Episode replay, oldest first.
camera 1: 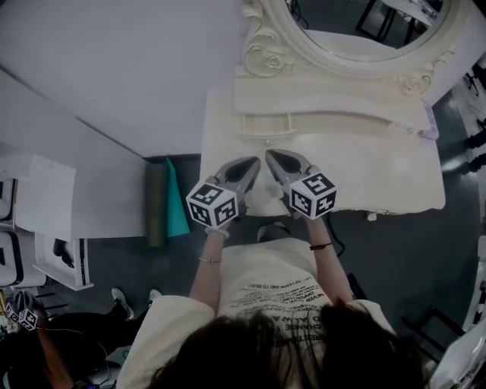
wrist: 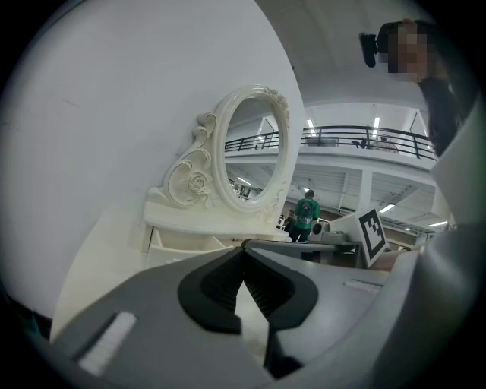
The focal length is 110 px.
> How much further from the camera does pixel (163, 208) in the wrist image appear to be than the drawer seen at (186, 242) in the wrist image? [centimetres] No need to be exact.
4
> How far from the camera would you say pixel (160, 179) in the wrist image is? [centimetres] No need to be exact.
30
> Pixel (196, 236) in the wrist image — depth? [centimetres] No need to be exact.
26
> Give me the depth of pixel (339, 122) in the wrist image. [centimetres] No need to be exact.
269
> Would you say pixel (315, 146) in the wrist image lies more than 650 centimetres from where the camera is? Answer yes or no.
No.
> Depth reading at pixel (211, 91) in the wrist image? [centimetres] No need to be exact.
34
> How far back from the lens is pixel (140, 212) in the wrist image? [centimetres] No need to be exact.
27
